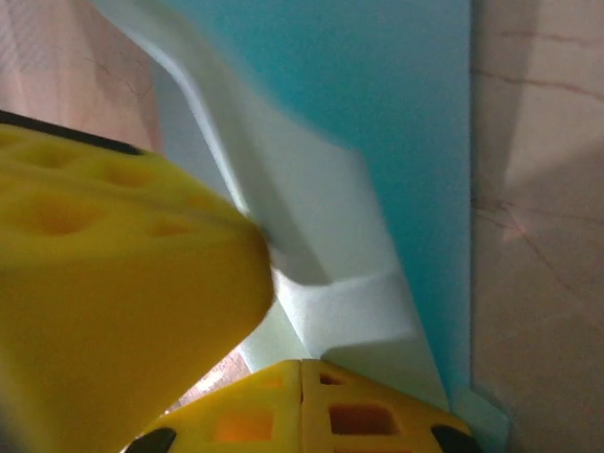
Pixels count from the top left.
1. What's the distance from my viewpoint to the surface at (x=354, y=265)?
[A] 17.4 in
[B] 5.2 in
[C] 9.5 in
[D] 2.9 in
D
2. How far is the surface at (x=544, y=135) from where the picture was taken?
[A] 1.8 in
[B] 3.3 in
A
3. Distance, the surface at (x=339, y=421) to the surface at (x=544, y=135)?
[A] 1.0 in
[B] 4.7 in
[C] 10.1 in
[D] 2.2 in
D
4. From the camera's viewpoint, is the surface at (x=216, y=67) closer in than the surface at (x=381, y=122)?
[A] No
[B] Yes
A
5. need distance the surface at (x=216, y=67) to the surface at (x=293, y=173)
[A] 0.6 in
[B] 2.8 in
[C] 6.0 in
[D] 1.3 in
D
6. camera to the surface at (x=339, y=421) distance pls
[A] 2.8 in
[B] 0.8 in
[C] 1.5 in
A
